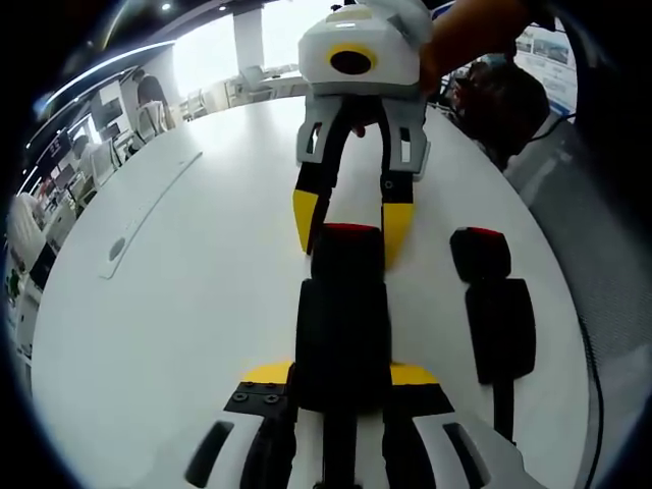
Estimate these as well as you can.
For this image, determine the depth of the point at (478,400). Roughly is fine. 10 cm
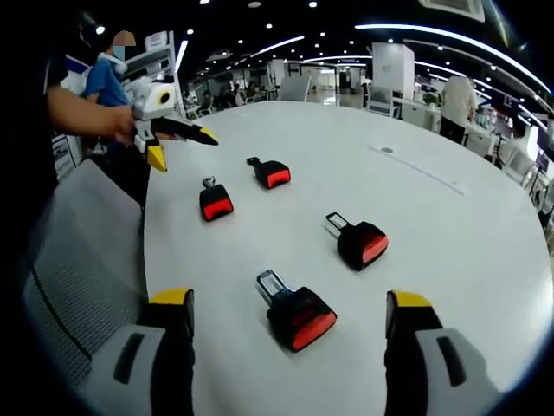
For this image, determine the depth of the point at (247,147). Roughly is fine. 52 cm
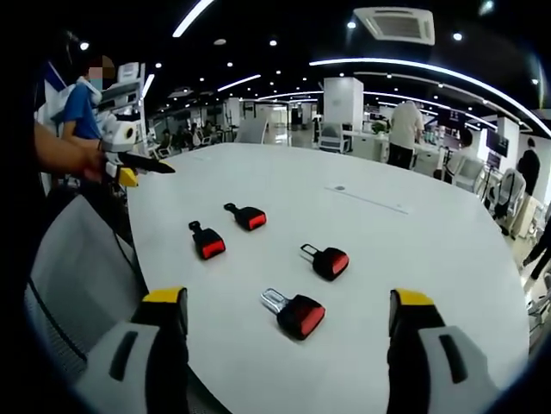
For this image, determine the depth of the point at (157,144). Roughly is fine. 406 cm
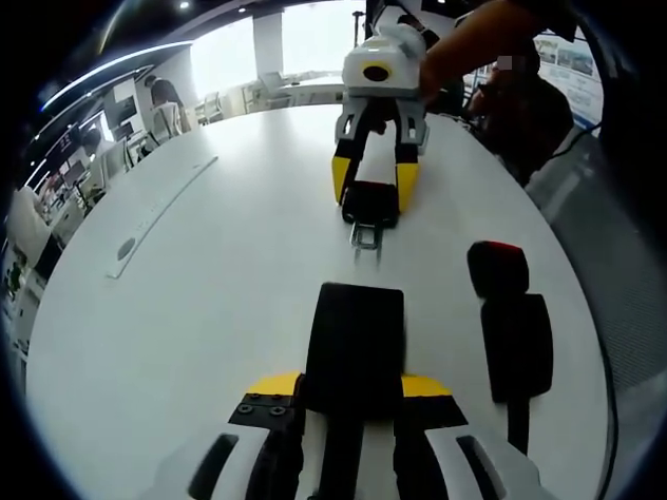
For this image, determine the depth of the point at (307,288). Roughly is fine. 17 cm
